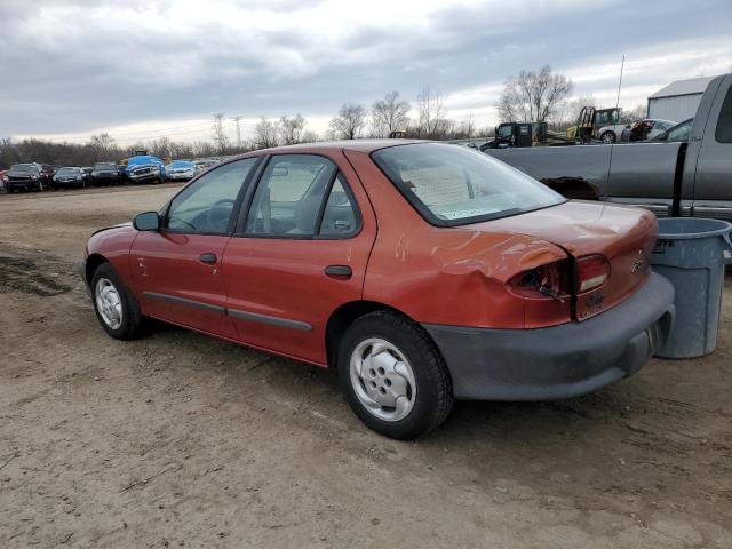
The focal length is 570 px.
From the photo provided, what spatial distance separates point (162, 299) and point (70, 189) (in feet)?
109

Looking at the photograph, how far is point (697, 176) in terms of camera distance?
565 centimetres

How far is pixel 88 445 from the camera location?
3201 mm

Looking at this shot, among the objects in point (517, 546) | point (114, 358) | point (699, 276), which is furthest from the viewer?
point (114, 358)

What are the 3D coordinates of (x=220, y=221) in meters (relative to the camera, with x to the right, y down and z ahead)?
(-0.98, -0.36, 3.85)

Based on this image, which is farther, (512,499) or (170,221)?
(170,221)

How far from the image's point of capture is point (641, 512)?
7.88ft

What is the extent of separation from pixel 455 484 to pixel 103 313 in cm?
362

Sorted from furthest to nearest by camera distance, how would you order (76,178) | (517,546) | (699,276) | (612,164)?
1. (76,178)
2. (612,164)
3. (699,276)
4. (517,546)

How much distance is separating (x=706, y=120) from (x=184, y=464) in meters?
5.63

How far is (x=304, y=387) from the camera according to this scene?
3.84 metres

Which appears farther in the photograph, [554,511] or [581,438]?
[581,438]

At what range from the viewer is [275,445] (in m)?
3.11

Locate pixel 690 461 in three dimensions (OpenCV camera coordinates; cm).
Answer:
(156, 90, 275)

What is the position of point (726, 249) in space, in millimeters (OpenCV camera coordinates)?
(2335, -159, 3715)

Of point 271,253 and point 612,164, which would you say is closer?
point 271,253

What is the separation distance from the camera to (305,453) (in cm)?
301

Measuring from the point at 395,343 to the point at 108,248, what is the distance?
3.00 m

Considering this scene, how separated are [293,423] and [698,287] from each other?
2.72m

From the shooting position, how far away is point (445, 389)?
2.80 meters

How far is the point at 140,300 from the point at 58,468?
182 centimetres

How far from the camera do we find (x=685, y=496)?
8.18 feet

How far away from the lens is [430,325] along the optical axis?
8.91ft
